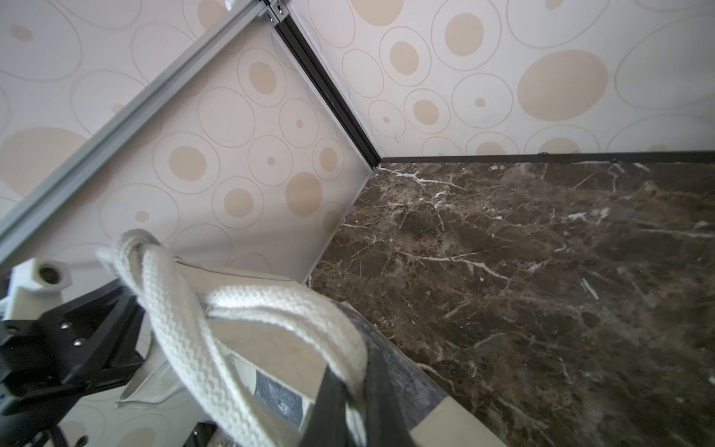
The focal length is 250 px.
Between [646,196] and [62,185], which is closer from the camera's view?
[646,196]

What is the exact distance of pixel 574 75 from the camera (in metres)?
0.346

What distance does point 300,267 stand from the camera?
0.656 meters

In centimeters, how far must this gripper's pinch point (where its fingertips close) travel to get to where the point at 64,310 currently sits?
28.8

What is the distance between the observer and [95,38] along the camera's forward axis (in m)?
0.363

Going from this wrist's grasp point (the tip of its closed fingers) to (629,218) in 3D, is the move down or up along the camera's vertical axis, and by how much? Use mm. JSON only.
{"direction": "up", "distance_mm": 55}

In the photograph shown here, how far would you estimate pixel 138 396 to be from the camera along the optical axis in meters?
0.253

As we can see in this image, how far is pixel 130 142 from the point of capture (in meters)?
0.402

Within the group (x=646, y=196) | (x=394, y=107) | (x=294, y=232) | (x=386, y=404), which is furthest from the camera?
(x=294, y=232)

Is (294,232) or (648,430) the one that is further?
(294,232)

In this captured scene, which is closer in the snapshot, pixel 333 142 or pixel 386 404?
pixel 386 404

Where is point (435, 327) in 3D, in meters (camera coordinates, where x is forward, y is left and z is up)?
(0.373, -0.117, -0.149)

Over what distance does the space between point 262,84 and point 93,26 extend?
247 mm

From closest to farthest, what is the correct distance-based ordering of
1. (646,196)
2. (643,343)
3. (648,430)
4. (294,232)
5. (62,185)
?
(648,430) → (643,343) → (646,196) → (62,185) → (294,232)

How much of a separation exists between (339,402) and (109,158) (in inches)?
19.45

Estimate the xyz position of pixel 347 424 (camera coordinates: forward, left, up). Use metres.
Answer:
(0.070, 0.003, -0.053)

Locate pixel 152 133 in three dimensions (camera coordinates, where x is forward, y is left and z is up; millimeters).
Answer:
(420, 346, 139)

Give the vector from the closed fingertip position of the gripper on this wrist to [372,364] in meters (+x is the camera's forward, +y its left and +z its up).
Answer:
(-0.013, -0.006, 0.007)

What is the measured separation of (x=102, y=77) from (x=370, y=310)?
54.4 cm

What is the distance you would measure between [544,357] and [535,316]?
0.045 m

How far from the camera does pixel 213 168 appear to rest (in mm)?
487

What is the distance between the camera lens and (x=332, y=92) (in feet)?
2.007

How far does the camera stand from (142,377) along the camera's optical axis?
25.5cm

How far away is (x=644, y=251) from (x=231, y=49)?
69.8 cm

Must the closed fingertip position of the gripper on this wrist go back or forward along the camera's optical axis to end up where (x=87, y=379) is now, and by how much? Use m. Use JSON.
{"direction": "forward", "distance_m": 0.118}

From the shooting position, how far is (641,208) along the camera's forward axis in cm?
31.2

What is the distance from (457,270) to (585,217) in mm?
182
